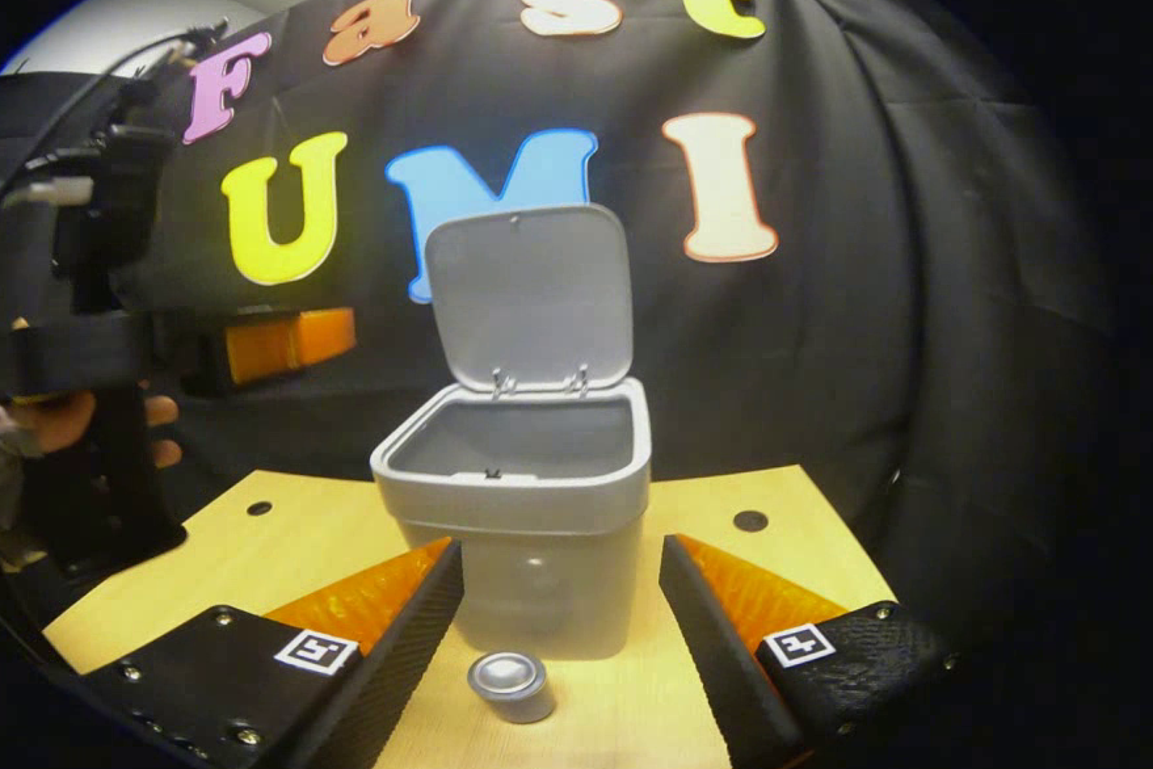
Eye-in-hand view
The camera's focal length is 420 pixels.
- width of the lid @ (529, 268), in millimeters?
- Best guess: 200 mm.
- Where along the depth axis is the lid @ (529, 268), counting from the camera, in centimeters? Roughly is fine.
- 39 cm.
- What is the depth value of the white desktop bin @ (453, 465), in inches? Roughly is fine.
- The depth is 17 in.
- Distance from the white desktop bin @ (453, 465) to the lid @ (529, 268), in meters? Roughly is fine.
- The distance is about 0.25 m.
